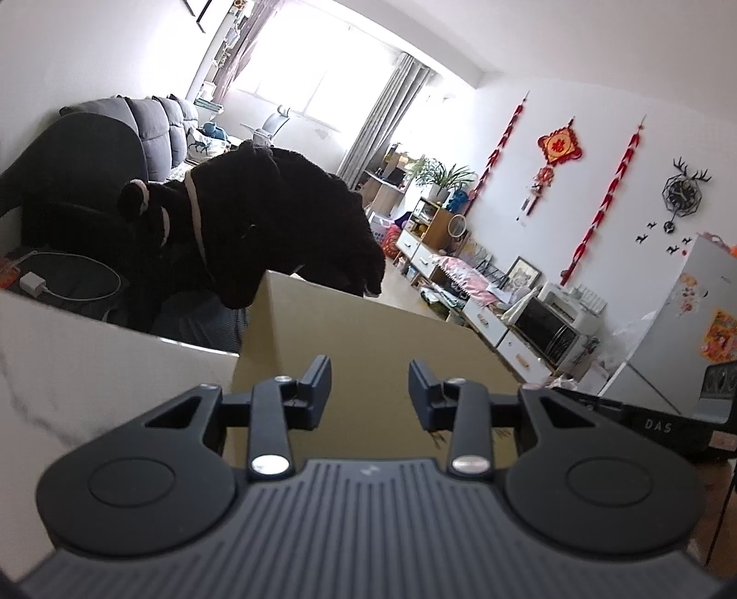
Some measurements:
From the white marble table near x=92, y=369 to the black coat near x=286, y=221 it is 0.6 m.
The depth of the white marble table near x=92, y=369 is 0.2 m.
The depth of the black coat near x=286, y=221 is 0.8 m.
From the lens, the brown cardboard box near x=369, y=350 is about 0.2 m away.
